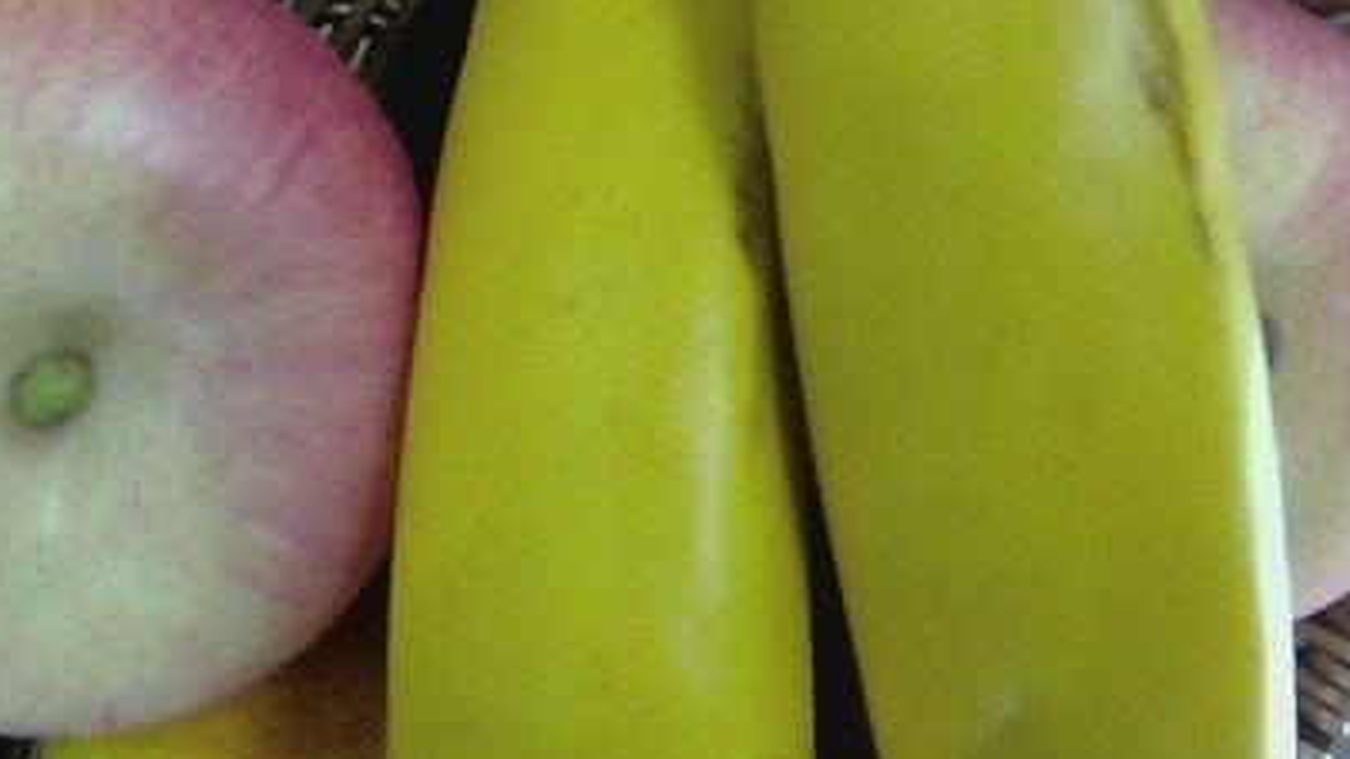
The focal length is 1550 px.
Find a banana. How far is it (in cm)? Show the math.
Pixel: (1029, 361)
Edges: (779, 217), (1224, 153)
Apparent span = sqrt((1224 - 779)^2 + (217 - 153)^2) = 450 px
True span ≈ 3.8 cm
Distance from the camera = focal length * true span / apparent span = 1550 * 3.8 / 450 = 13.1 cm
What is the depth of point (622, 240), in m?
0.147
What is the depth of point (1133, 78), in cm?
13.0
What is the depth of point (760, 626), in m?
0.139
